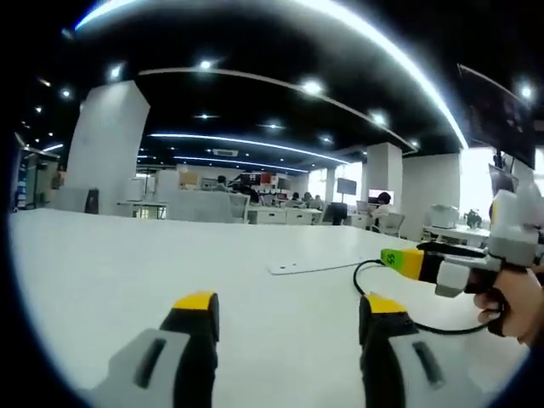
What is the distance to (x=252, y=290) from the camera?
26.6cm

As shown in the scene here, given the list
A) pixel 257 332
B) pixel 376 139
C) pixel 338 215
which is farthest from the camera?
pixel 376 139

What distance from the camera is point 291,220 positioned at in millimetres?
2511

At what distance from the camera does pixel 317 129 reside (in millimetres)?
4253

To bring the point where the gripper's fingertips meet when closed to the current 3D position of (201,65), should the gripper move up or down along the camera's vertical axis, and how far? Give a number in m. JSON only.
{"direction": "up", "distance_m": 2.027}

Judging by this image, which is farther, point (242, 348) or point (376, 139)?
point (376, 139)

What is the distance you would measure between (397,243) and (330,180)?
5887 mm

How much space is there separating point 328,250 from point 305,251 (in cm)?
7.7

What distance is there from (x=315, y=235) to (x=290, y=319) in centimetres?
60.6

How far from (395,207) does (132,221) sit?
496.0 centimetres

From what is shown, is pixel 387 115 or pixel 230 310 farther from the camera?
pixel 387 115

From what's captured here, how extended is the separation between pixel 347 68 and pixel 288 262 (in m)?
2.870

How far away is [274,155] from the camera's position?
5635mm

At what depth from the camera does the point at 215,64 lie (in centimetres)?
191.7

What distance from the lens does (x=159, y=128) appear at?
12.338 feet

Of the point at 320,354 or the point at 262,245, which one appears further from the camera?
the point at 262,245

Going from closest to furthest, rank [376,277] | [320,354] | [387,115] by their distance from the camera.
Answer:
[320,354], [376,277], [387,115]

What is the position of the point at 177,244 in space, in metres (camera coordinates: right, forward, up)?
(-0.303, 0.434, -0.098)

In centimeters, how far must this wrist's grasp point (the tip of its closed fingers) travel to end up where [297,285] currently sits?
19.4

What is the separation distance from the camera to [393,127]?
336.8cm

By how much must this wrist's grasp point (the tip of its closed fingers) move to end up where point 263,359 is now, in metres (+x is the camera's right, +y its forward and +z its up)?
(-0.017, 0.001, -0.091)

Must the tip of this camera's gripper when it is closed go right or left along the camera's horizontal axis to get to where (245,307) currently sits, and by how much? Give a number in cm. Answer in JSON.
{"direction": "left", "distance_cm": 5.1}

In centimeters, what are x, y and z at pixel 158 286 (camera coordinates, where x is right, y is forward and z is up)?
(-19.8, 21.1, -12.1)

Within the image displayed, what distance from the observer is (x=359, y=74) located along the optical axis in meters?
2.015

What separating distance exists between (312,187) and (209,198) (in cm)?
562.3

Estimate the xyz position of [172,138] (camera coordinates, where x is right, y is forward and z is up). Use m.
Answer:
(-3.341, 4.251, 2.115)

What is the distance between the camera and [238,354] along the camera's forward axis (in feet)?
0.414
